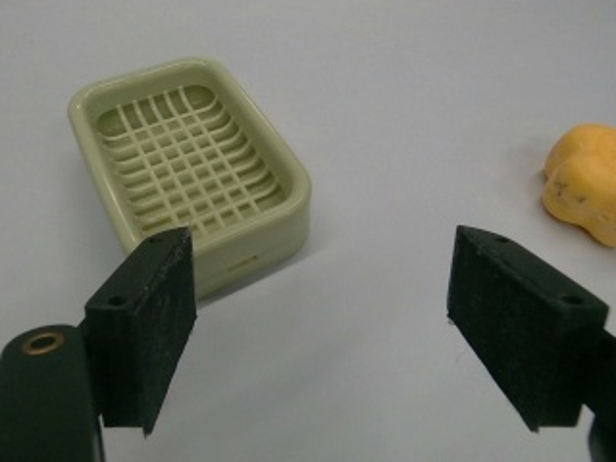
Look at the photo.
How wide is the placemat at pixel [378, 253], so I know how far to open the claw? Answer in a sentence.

I can't tell, because I don't see any placemat.

Point to the dish.

[193, 174]

